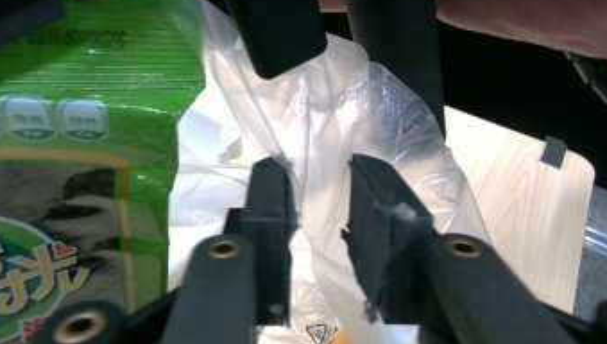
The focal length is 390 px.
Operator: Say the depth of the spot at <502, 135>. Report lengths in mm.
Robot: approximately 481 mm
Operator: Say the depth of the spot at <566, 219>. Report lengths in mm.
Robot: approximately 395 mm
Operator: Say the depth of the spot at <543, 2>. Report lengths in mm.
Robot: approximately 104 mm
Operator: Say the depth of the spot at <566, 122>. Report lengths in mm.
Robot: approximately 940 mm
